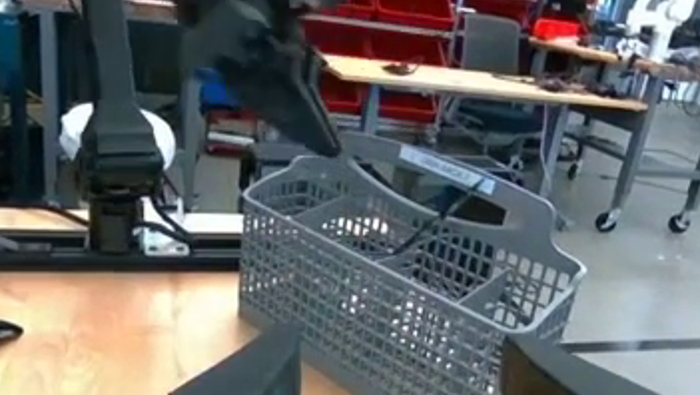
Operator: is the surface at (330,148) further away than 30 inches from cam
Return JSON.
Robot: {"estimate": false}
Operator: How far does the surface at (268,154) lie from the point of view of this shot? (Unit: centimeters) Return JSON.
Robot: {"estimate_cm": 260}
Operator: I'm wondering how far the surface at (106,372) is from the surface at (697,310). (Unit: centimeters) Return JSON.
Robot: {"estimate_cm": 299}
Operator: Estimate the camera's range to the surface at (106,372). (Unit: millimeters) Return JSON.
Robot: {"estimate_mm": 543}
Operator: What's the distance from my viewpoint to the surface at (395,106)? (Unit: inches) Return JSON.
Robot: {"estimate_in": 158}
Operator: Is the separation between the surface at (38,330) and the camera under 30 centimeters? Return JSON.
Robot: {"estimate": false}
